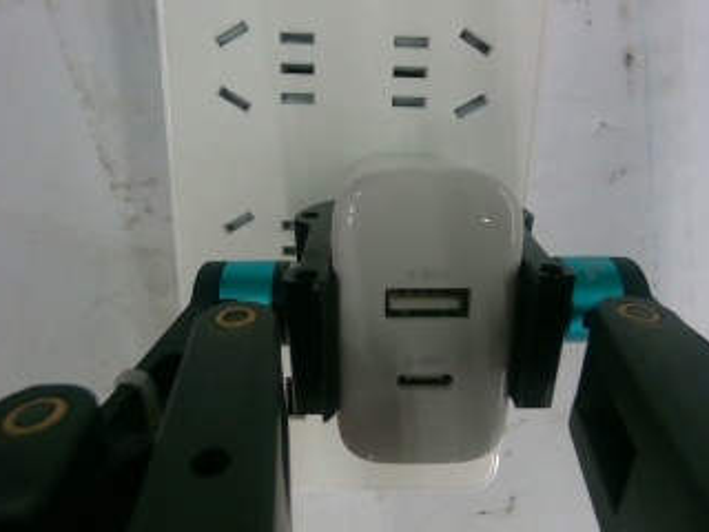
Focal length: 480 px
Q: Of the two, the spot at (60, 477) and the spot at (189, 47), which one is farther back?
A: the spot at (189, 47)
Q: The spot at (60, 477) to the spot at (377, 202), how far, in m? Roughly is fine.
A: 0.06 m
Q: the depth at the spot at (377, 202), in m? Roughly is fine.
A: 0.09 m
